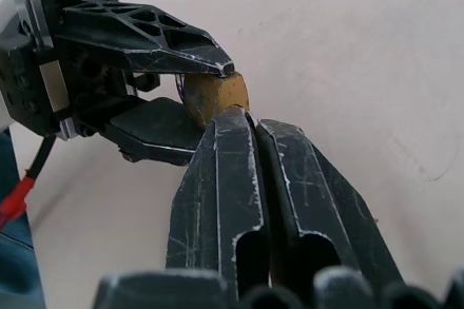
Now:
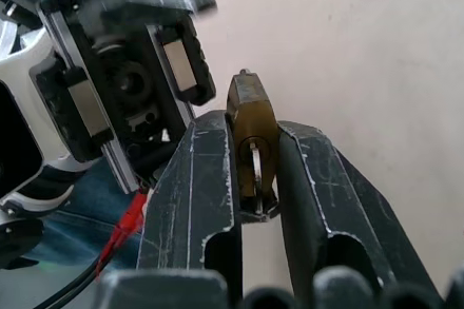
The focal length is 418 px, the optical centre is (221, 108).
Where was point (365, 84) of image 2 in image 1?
[268, 92]
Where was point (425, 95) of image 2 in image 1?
[318, 105]
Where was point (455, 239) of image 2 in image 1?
hidden
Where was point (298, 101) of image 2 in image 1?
hidden
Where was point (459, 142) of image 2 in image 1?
[342, 146]
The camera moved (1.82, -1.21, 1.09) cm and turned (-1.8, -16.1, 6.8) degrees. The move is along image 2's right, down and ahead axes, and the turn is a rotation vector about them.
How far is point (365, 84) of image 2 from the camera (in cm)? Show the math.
Same point in image 1: (268, 92)
Lens distortion: small
With the camera's turn undone = (268, 92) rotated by (1.8, 16.1, -6.8) degrees = (391, 64)
Disparity in x = 391 - 365 = 26 px
Pixels from centre = 391 - 221 = 170 px
Depth = (focal length * move right - pixels from centre * move ahead) / disparity = (418 * 1.82 - 170 * 1.09) / 26 = (760.76 - 185.3) / 26 = 575.46 / 26 = 22.1 cm
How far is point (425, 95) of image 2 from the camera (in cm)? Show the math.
Same point in image 1: (318, 105)
Lens distortion: small
With the camera's turn undone = (318, 105) rotated by (1.8, 16.1, -6.8) degrees = (452, 70)
Disparity in x = 452 - 425 = 27 px
Pixels from centre = 452 - 221 = 231 px
Depth = (focal length * move right - pixels from centre * move ahead) / disparity = (418 * 1.82 - 231 * 1.09) / 27 = (760.76 - 251.79) / 27 = 508.97 / 27 = 18.9 cm
